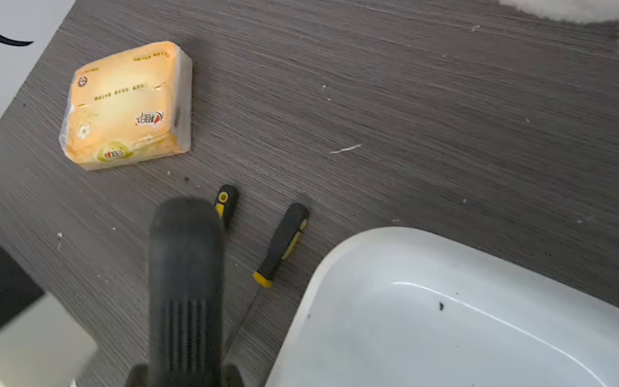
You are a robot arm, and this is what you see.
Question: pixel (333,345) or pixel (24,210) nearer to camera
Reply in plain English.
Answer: Should be pixel (333,345).

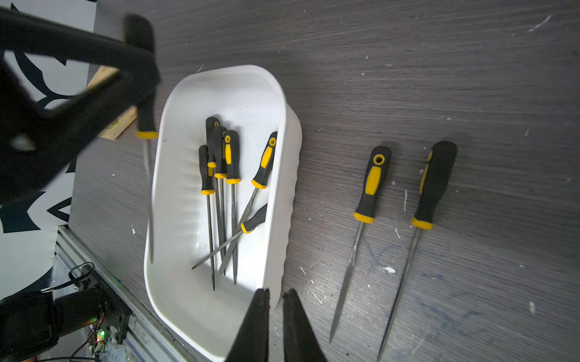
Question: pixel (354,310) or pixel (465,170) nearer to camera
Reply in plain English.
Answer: Should be pixel (465,170).

